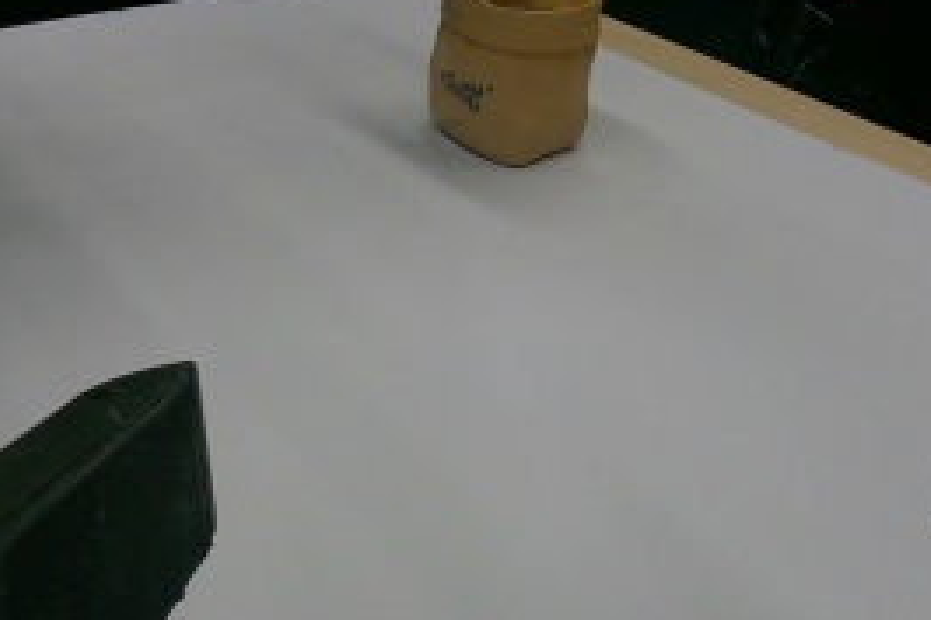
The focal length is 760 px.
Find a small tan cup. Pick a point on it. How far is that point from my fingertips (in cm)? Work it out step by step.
Where the fingertips would meet: pixel (569, 386), depth ~ 11.2 cm
Small tan cup: pixel (519, 33), depth ~ 33.6 cm
Ahead = object depth - fingertip depth = 33.6 - 11.2 = 22.4 cm
Right of the fingertips ~ -0.4 cm
Down from the fingertips ~ -14.3 cm
Straight-line distance = sqrt(ahead**2 + right**2 + down**2) = sqrt(22.4**2 + (-0.4)**2 + (-14.3)**2) = 26.6 cm
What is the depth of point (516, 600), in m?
0.199
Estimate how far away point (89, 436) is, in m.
0.069
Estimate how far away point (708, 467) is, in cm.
23.7
